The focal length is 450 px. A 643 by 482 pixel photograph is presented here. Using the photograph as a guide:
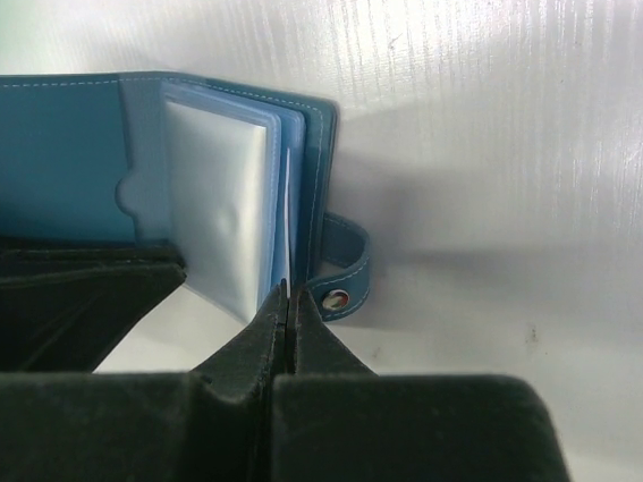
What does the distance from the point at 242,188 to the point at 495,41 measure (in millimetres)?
99

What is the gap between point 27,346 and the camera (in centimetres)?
17.1

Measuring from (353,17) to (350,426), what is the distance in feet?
0.45

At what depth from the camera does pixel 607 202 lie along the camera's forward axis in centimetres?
12.5

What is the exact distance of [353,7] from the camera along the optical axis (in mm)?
140

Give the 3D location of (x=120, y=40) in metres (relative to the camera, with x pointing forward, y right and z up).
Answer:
(0.195, -0.090, 0.090)

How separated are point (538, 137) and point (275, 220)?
0.09m

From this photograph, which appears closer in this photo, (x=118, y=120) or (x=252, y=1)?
(x=252, y=1)

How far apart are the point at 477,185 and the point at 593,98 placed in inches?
1.50

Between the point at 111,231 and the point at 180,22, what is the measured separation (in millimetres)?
95

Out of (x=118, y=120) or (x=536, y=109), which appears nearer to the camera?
(x=536, y=109)

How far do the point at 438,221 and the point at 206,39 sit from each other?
11.3 centimetres

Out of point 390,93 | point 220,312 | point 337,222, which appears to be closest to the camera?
point 390,93

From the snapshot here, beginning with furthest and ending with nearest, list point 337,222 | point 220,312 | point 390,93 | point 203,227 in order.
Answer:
point 220,312 → point 203,227 → point 337,222 → point 390,93

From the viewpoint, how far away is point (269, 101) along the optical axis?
0.540 ft

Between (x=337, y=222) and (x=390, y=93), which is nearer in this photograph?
(x=390, y=93)

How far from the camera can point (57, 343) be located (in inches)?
6.98

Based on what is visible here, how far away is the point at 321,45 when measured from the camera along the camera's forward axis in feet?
0.49

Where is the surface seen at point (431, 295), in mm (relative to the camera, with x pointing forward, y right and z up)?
(163, 40, -20)

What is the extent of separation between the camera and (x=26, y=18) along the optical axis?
22.2cm

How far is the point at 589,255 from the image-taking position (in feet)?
0.43

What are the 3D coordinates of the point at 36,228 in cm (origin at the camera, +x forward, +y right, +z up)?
(18.1, -11.8, 0.5)

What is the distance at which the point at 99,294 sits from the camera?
185 mm
